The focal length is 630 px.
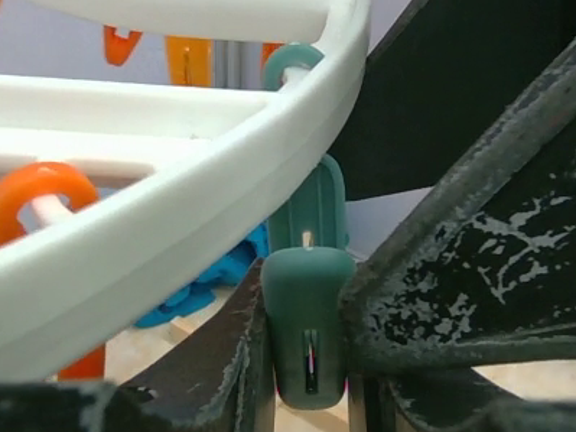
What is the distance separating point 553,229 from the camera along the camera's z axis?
7.1cm

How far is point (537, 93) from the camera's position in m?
0.066

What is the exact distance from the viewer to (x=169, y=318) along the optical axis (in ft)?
2.177

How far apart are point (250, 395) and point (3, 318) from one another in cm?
4.4

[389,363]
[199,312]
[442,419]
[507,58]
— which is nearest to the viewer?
[442,419]

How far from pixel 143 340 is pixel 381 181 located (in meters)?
0.549

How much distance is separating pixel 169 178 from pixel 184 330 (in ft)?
1.921

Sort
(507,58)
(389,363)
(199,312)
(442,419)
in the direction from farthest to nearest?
(199,312), (507,58), (389,363), (442,419)

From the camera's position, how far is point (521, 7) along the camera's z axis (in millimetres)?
136

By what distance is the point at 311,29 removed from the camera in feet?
0.454

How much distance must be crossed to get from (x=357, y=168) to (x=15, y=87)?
0.254 feet

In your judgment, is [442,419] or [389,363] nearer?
[442,419]

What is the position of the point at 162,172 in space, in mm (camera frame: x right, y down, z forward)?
(-15, -5, 75)

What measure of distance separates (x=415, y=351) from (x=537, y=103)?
0.115 ft

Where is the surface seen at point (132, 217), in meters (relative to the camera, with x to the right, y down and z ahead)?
(-0.018, 0.000, 0.072)

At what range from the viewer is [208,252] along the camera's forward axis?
8.2 cm

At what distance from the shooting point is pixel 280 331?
0.362 feet

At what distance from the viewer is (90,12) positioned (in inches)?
5.60

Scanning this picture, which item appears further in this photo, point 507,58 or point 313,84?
point 507,58

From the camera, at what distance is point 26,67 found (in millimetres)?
602

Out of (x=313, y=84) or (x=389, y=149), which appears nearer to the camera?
(x=313, y=84)

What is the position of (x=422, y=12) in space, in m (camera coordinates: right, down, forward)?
(0.029, -0.044, 0.133)

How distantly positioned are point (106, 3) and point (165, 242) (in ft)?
0.281
